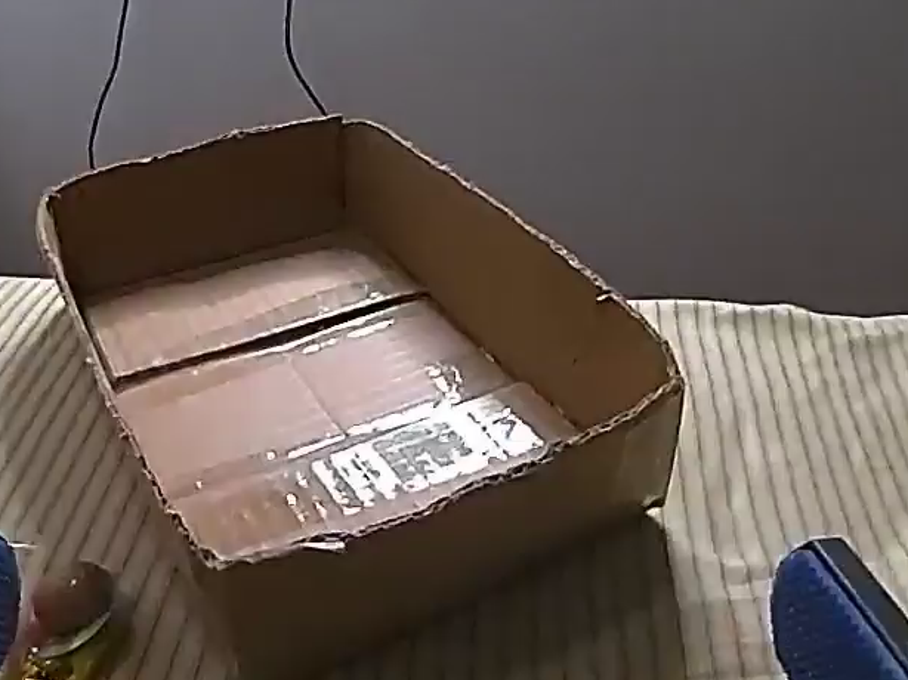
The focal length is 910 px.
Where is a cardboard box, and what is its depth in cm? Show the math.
Pixel: (370, 391)
Edge pixels: (134, 455), (563, 252)
Size in pixels = √((563 - 134)² + (455 - 252)²) = 475 px
Physical size ≈ 18.2 cm
Distance = focal length × physical size / size in pixels = 910 × 18.2 / 475 = 34.9 cm
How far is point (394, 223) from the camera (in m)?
0.443
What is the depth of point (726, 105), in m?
0.655
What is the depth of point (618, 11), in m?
0.632
